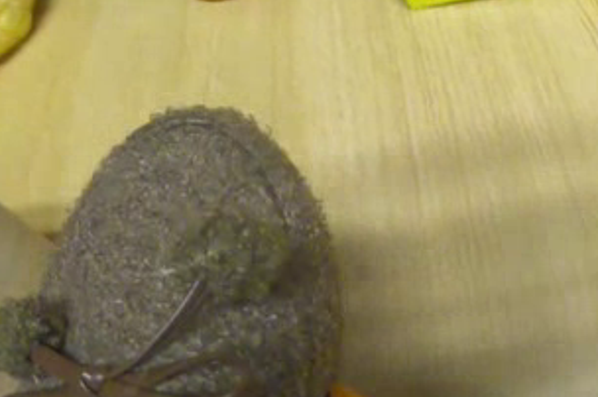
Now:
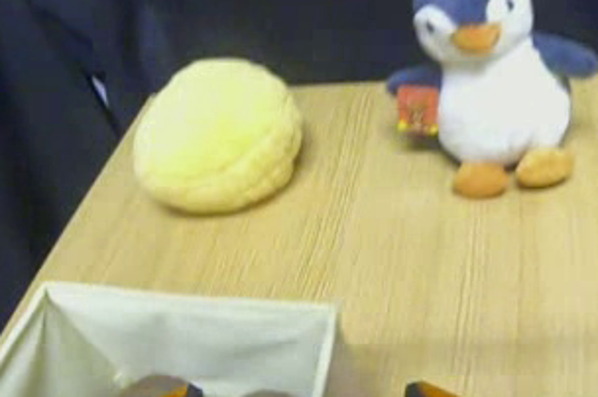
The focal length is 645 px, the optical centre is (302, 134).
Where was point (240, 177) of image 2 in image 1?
out of view
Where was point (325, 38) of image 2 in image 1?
out of view
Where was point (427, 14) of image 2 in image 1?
out of view
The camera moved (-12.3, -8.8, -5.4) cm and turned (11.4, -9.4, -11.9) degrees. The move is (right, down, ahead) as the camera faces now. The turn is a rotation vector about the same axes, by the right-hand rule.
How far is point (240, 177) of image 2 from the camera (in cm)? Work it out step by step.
Match in image 1: out of view, so can't triangulate
Depth by eye ~ 59.1 cm
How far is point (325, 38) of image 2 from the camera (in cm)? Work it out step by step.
Match in image 1: out of view, so can't triangulate
Depth by eye ~ 86.5 cm
